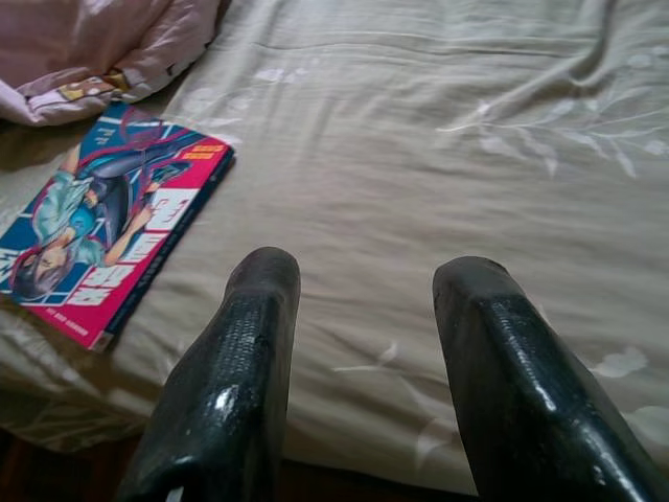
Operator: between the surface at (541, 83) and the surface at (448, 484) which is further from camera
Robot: surface at (541, 83)
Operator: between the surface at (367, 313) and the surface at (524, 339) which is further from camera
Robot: surface at (367, 313)
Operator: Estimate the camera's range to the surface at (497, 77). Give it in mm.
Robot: 378
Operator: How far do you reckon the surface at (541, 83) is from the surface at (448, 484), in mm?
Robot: 339
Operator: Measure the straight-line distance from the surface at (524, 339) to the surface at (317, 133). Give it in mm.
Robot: 347
